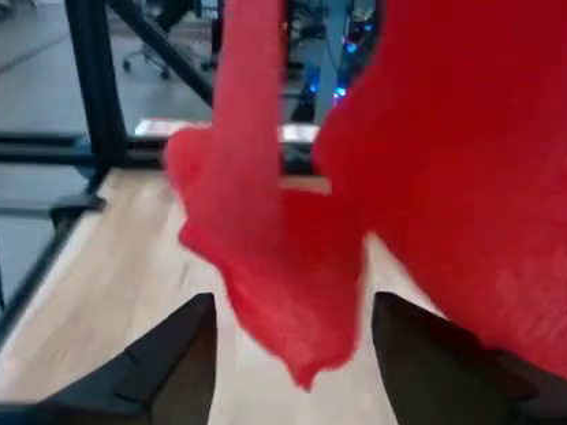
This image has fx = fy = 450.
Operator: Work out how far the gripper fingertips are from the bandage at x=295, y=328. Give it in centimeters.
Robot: 0.4
